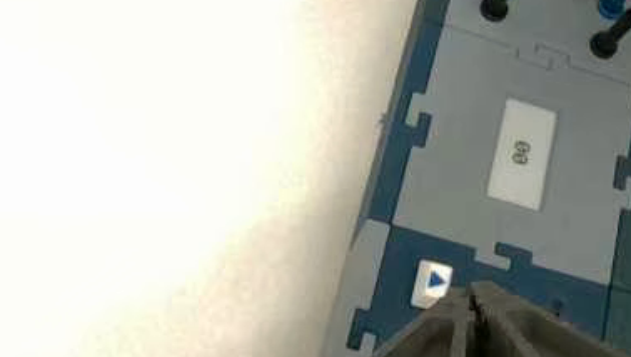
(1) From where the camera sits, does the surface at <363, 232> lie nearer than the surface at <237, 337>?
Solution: Yes
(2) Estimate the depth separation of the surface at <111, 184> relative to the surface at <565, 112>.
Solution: Around 6.2 centimeters
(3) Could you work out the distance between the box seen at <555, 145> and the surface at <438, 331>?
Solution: Around 23.3 centimeters
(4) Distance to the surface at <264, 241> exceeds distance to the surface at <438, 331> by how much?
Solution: Around 27.3 centimeters
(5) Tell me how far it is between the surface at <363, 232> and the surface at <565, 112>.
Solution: Around 11.3 centimeters
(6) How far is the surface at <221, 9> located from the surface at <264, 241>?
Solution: Around 13.8 centimeters
